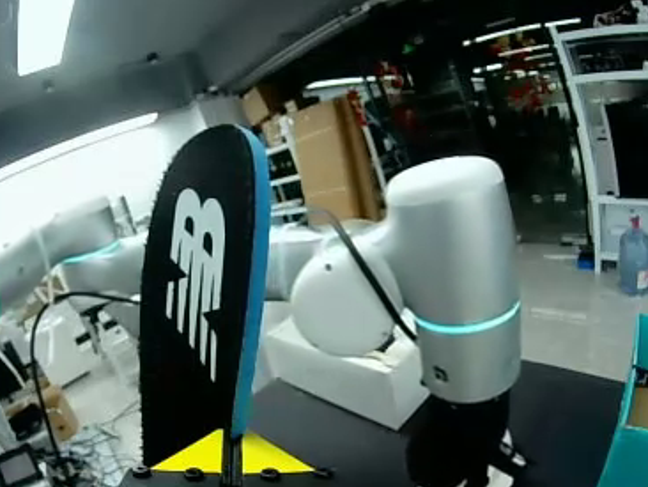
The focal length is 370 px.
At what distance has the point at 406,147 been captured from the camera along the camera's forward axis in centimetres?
368.2

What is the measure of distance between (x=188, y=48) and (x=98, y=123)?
5.360ft

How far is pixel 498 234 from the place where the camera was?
0.248 meters

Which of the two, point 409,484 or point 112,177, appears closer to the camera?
point 409,484

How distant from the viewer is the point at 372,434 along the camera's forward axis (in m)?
0.645

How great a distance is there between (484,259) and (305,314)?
0.526 feet

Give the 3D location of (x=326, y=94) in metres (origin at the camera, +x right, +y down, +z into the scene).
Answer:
(0.115, -1.989, 4.774)

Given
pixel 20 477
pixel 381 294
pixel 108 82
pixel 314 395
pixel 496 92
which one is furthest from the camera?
pixel 108 82

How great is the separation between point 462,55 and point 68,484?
4999 mm

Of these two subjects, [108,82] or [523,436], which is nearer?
[523,436]

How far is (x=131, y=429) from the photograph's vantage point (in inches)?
81.29

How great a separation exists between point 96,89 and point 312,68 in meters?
2.919

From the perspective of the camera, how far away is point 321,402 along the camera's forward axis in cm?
78.4

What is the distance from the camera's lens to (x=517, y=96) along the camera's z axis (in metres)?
3.364

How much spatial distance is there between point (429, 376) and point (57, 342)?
3.857 metres

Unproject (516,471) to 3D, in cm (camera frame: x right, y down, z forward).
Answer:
(21.0, 21.1, 29.1)

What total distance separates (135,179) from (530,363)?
191.11 inches

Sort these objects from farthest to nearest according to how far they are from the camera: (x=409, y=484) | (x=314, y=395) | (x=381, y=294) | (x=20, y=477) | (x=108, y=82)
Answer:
(x=108, y=82)
(x=20, y=477)
(x=314, y=395)
(x=409, y=484)
(x=381, y=294)

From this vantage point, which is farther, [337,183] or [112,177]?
[112,177]

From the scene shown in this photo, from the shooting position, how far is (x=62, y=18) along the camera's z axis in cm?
136.7

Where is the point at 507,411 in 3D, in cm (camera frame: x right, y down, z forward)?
(19.2, 15.3, 31.5)

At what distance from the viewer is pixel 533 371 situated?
677 millimetres

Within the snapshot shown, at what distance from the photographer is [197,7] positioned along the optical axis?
349.8 cm
